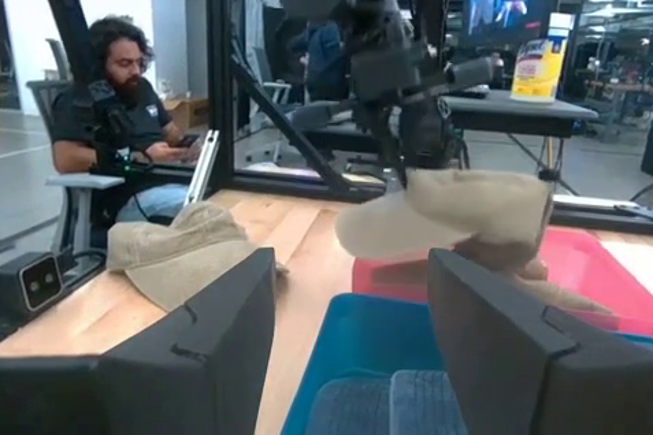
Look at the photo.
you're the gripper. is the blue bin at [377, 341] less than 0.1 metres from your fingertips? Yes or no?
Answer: no
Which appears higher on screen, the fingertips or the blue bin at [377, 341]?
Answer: the fingertips
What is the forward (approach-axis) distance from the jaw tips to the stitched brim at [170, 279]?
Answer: approximately 30.7 centimetres
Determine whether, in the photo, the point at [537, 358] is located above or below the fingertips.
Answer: below
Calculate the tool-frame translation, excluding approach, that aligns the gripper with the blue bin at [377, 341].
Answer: 4.0 centimetres right, then 18.8 centimetres down
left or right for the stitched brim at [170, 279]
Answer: left
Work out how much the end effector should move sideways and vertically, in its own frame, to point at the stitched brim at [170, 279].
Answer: 16.4 centimetres left, then 19.6 centimetres down
